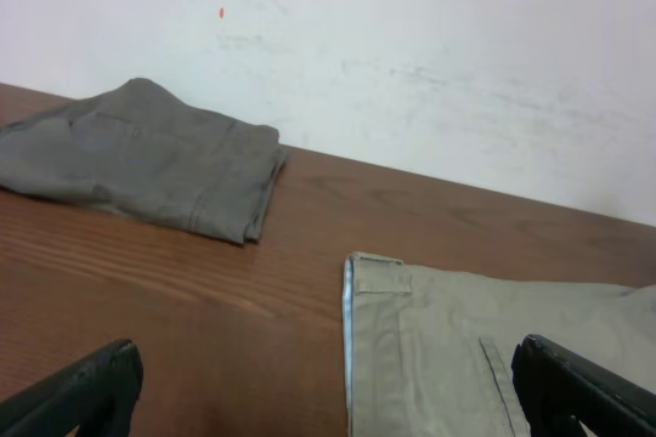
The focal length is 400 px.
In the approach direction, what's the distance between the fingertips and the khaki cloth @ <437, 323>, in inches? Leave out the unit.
7.6
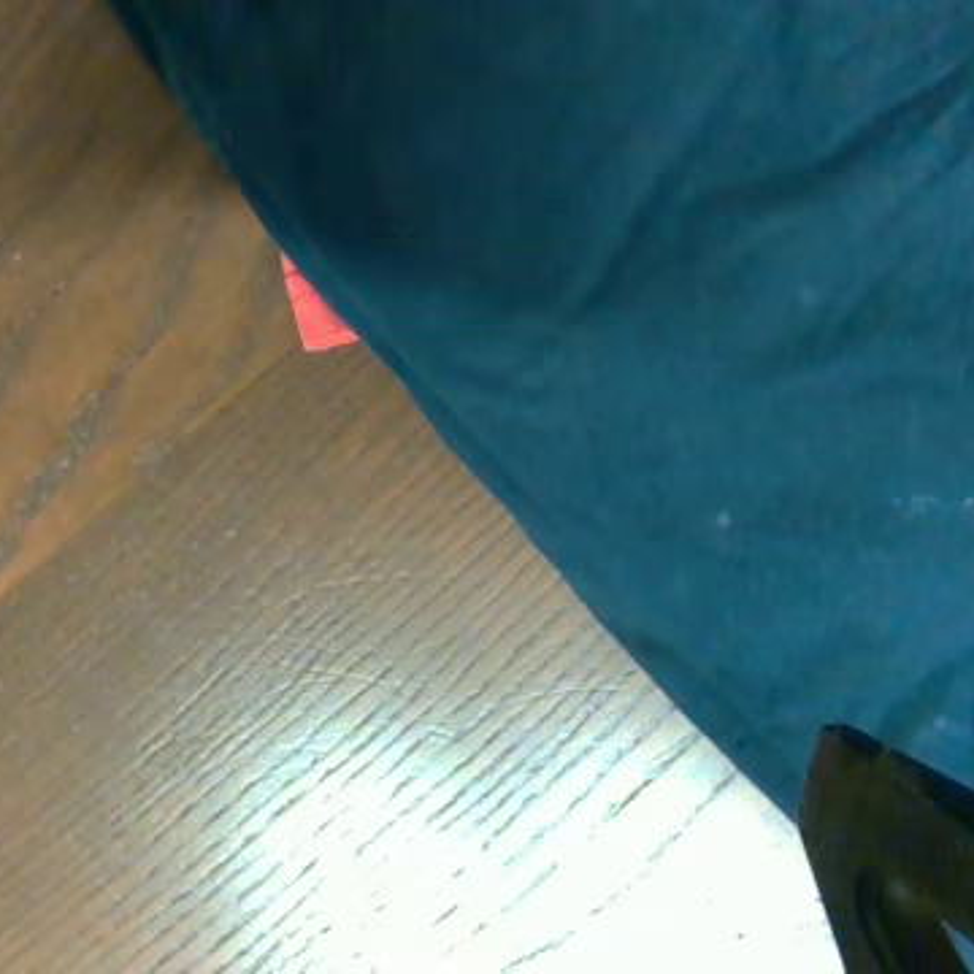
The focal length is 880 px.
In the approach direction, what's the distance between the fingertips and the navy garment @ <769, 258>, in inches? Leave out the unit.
5.3
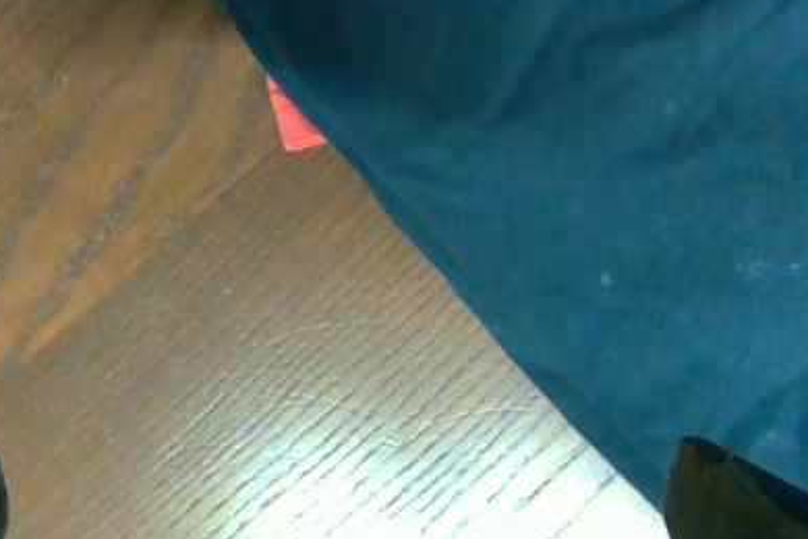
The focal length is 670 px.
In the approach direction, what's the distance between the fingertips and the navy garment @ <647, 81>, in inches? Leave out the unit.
5.3
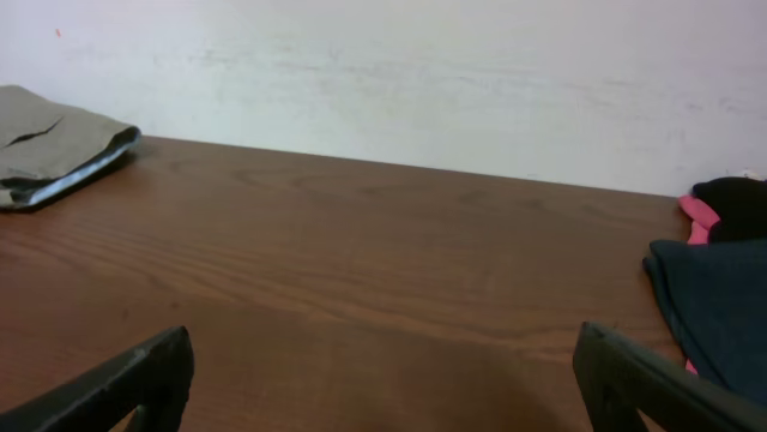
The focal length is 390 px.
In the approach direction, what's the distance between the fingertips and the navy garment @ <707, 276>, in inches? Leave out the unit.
9.2
